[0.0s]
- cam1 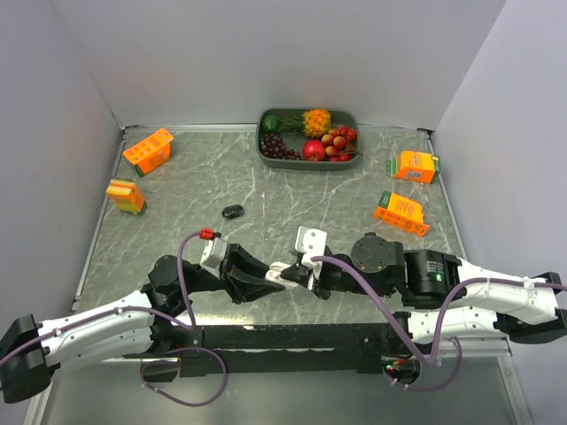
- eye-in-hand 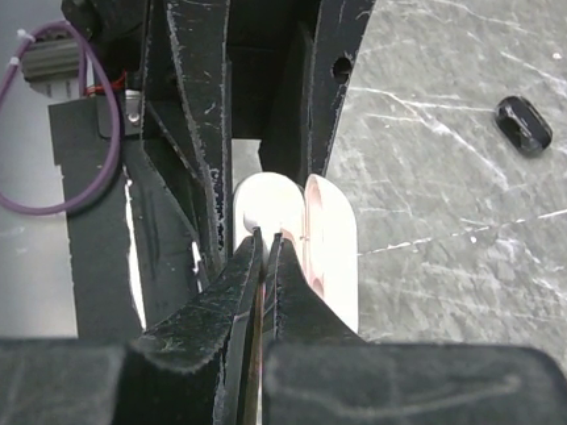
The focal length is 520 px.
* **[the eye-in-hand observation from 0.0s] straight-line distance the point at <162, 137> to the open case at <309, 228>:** 0.082 m
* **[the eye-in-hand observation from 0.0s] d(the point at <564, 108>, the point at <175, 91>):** 0.515 m
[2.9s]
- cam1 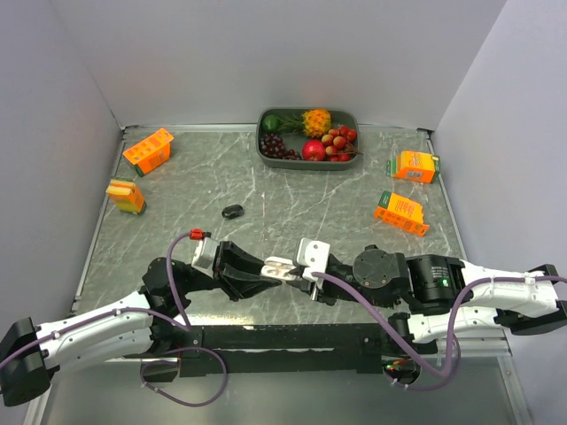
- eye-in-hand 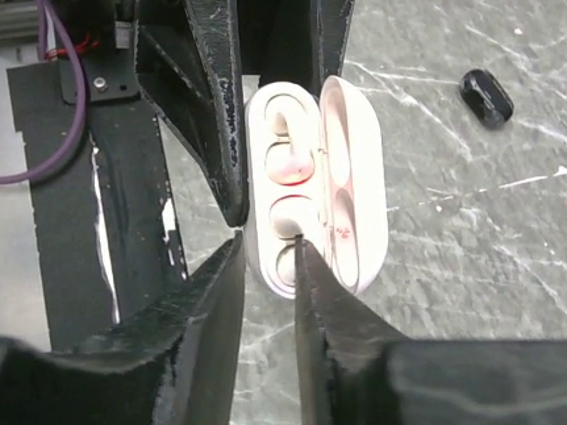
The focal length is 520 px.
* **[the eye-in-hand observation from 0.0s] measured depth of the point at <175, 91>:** 0.197 m
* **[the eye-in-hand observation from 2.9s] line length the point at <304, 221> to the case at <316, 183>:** 0.013 m
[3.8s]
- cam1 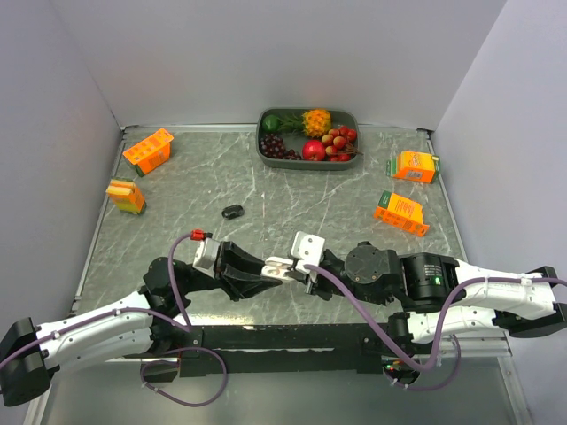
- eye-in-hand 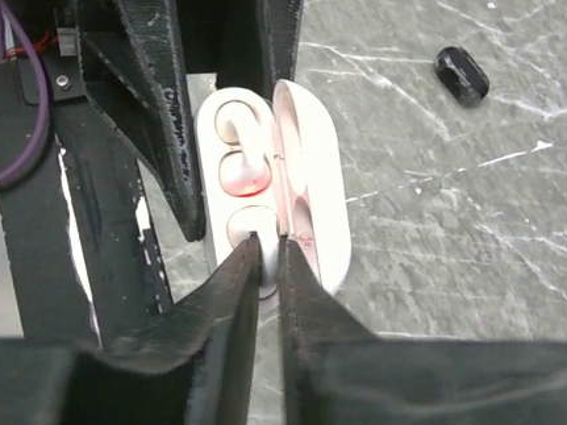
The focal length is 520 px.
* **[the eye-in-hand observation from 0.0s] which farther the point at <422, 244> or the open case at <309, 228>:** The point at <422, 244>
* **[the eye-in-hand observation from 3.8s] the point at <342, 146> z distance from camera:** 0.511 m
